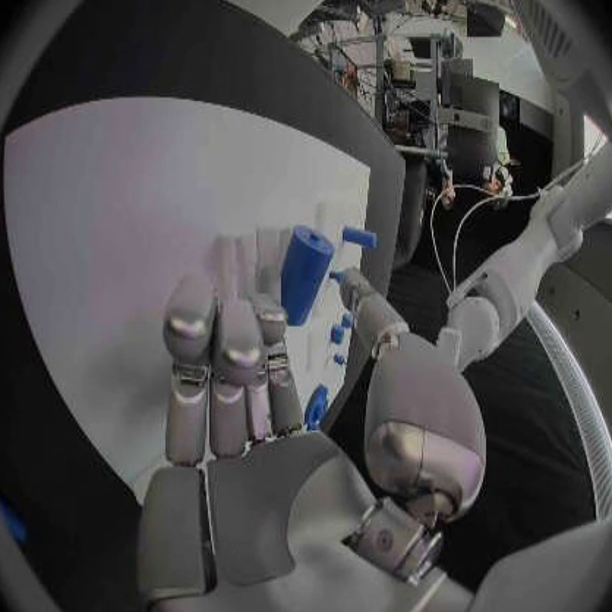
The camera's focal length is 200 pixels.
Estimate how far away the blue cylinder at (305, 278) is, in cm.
14.8
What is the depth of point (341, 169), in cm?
20.7
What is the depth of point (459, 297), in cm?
28.3
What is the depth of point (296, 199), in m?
0.160
